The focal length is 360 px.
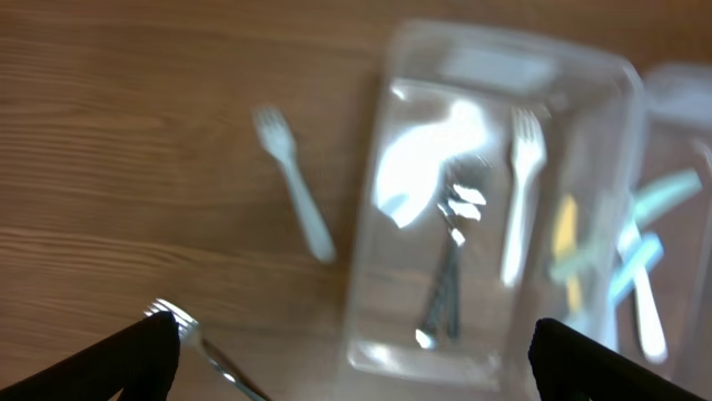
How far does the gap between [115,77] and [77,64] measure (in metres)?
0.038

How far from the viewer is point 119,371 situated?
7.1 centimetres

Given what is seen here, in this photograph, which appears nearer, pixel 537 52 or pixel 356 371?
pixel 537 52

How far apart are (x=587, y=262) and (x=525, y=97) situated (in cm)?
17.9

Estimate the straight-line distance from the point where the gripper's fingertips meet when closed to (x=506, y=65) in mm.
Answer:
266

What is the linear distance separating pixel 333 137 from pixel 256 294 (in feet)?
0.570

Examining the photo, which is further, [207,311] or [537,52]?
[207,311]

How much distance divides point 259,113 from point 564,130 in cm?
30.5

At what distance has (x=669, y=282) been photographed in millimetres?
373

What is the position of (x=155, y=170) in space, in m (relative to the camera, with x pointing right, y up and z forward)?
(-0.199, 0.030, 0.353)

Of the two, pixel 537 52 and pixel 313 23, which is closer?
pixel 537 52

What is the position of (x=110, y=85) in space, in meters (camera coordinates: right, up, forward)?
(-0.241, 0.113, 0.349)

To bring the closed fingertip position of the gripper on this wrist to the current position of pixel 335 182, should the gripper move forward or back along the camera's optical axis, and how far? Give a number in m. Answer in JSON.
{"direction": "forward", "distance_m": 0.264}

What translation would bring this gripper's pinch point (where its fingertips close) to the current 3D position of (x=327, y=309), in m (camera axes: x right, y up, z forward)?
(-0.029, -0.074, 0.268)

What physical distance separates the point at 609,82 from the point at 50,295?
536 millimetres

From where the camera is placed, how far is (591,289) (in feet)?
1.206

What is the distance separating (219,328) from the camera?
360mm

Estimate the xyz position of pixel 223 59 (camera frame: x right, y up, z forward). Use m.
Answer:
(-0.131, 0.139, 0.352)

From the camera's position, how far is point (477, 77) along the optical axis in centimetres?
31.9

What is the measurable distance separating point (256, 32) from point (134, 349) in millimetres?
343

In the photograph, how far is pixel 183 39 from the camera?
350 mm

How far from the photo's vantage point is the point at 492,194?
364 millimetres

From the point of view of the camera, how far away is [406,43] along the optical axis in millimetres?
258

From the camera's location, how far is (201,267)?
35.8cm

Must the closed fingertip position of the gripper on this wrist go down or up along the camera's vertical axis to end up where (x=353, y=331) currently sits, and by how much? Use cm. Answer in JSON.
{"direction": "down", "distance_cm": 9.7}
